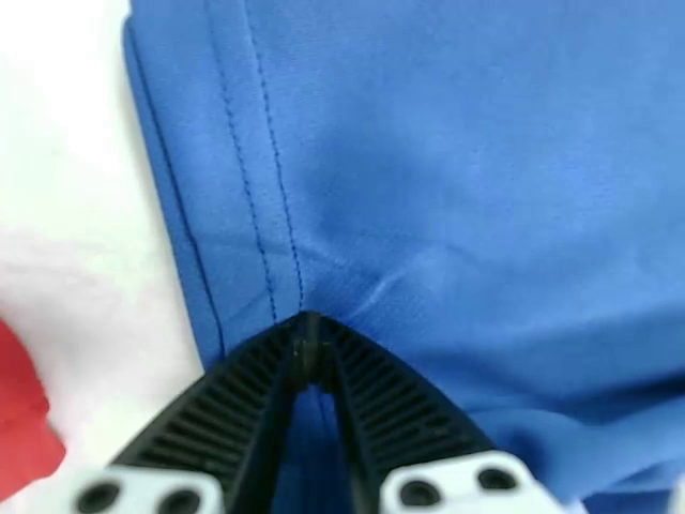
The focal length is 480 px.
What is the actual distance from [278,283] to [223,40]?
5.4 cm

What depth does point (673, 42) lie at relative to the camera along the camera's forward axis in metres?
0.10

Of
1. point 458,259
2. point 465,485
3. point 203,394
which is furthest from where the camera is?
point 458,259

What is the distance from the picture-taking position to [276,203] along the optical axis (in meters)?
0.11

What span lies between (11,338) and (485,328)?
0.12m

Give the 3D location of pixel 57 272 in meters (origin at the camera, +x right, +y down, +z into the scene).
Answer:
(-0.069, 0.004, 0.118)

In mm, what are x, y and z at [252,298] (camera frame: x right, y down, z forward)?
(-22, 10, 115)

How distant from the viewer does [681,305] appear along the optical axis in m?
0.12

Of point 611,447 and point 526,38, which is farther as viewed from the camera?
point 611,447

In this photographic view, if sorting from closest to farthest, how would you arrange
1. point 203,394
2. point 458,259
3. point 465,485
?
point 465,485 → point 203,394 → point 458,259

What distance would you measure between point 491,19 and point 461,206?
0.130 feet

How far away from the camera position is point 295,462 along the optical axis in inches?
5.00

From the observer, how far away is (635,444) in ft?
0.41

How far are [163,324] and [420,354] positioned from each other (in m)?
0.07

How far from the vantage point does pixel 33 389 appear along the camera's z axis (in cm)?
12.1

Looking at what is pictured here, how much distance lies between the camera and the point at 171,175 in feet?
0.35

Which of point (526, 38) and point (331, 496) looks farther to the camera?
point (331, 496)

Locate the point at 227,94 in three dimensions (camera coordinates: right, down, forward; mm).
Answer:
(-25, -35, 104)

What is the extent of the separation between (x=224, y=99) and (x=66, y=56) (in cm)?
3.5

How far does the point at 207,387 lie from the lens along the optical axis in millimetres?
97

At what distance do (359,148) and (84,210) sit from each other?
6.5 cm

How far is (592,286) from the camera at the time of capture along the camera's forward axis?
0.394 ft

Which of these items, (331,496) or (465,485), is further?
(331,496)
